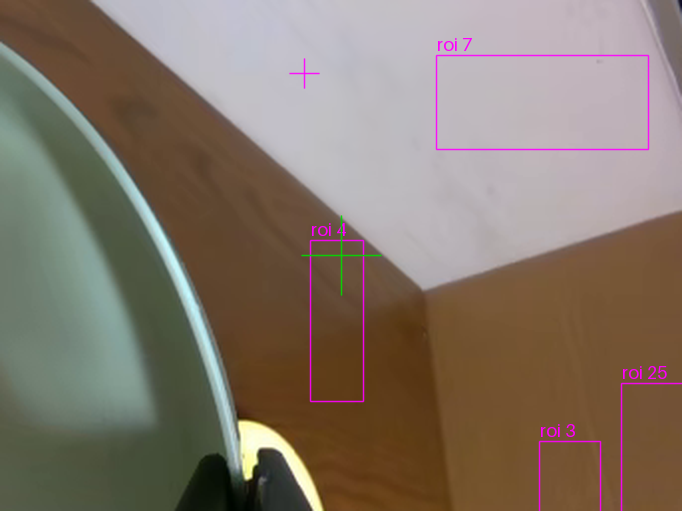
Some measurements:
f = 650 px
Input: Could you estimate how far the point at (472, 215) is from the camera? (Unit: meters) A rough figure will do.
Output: Close to 0.83 meters.
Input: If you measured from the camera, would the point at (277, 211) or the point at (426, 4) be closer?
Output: The point at (426, 4), it seems.
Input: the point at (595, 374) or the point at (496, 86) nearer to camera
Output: Closer: the point at (496, 86)
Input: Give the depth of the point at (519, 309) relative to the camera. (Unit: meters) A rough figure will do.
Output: It's 0.88 meters away.
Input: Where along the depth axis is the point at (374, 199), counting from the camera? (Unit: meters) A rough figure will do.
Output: That's 0.79 meters.
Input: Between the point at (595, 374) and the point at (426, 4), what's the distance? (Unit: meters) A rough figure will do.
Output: It's about 0.46 meters.
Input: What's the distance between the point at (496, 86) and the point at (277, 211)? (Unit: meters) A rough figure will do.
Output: Best guess: 0.25 meters.
